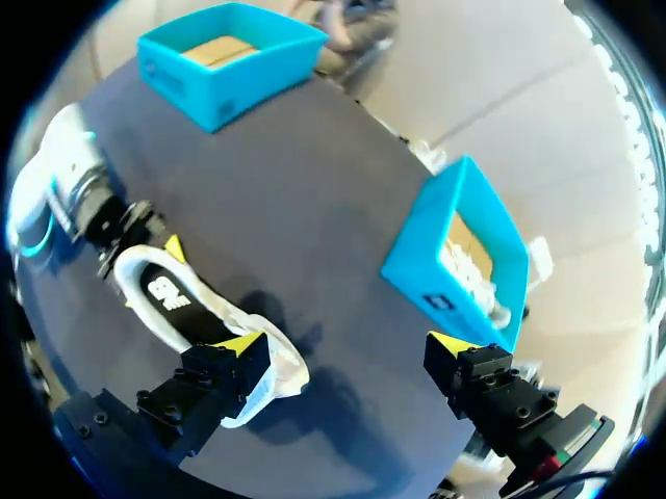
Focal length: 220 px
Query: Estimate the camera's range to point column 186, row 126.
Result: about 27.4 cm
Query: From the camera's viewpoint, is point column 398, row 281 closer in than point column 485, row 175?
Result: yes
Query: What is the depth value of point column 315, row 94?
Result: about 41.5 cm
